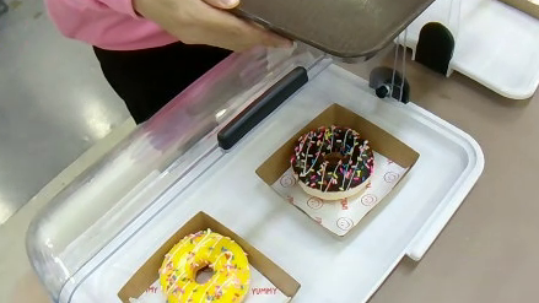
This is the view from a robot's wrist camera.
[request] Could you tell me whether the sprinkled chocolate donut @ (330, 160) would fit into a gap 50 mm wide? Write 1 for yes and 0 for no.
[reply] 0
